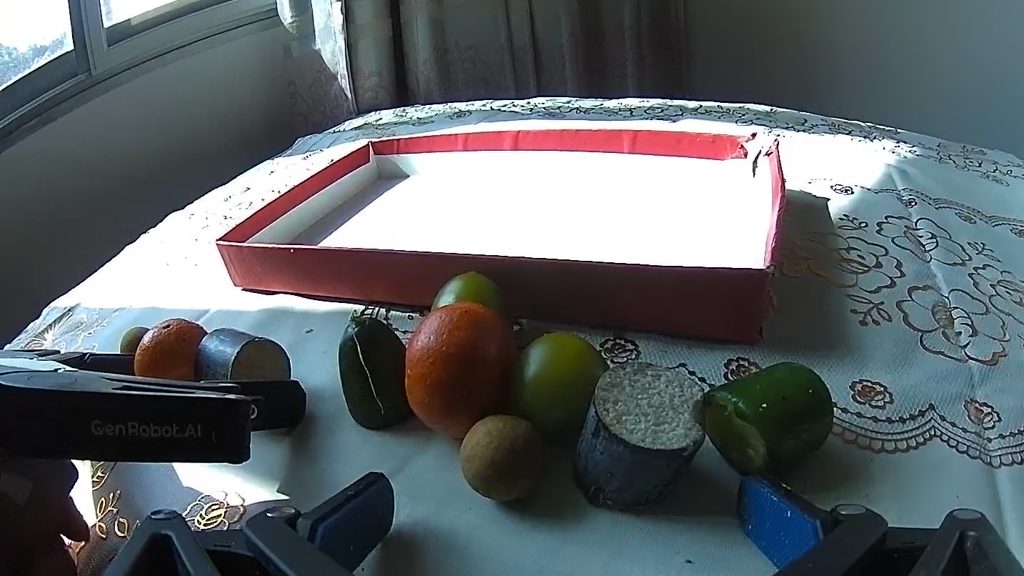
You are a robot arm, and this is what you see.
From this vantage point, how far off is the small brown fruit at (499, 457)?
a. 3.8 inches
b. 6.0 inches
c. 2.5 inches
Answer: b
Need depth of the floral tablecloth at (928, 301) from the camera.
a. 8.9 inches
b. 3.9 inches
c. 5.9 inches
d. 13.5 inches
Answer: a
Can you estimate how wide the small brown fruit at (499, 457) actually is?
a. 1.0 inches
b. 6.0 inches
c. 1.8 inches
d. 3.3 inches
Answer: a
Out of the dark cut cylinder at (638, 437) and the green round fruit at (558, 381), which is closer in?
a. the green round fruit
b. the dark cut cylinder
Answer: b
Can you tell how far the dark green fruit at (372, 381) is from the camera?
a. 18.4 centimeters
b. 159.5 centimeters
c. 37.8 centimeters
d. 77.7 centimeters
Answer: a
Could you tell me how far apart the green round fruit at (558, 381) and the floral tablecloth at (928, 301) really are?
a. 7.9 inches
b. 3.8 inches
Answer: a
